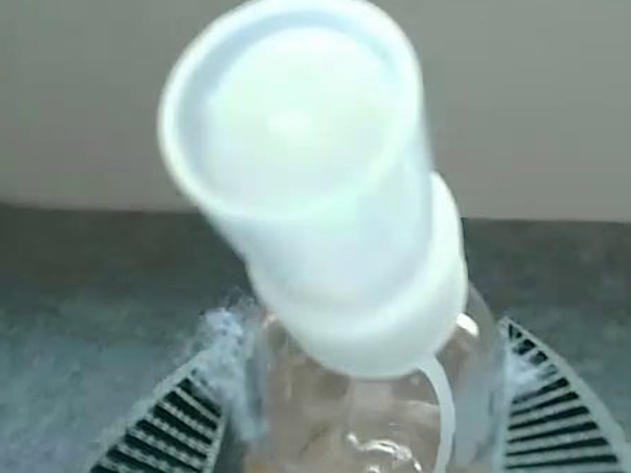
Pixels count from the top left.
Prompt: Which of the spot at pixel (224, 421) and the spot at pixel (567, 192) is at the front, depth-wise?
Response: spot at pixel (224, 421)

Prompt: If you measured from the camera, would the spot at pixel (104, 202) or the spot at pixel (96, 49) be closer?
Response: spot at pixel (96, 49)

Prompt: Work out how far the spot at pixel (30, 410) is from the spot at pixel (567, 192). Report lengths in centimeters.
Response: 37.1

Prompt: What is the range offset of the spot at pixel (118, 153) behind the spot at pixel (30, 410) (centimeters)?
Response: 16.1

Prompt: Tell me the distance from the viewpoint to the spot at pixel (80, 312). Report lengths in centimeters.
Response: 42.3

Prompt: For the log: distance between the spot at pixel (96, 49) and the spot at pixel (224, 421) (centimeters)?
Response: 42.2

